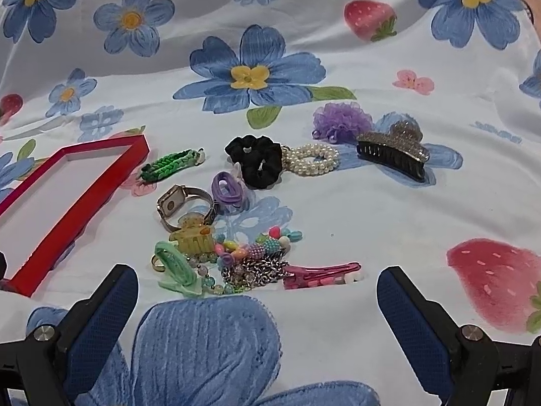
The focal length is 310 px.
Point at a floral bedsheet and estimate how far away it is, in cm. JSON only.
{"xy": [269, 386], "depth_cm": 15.4}
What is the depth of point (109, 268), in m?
0.265
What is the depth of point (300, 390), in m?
0.151
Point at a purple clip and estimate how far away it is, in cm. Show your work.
Location: (230, 195)
Edges: (216, 202), (241, 184)
Apparent size = sqrt((241 - 216)**2 + (202 - 184)**2) = 31 px
Physical size ~ 3.2 cm
Depth = focal length * physical size / apparent size = 310 * 3.2 / 31 = 32.0 cm
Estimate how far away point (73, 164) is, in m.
0.477
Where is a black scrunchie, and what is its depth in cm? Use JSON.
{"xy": [258, 156], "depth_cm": 34.4}
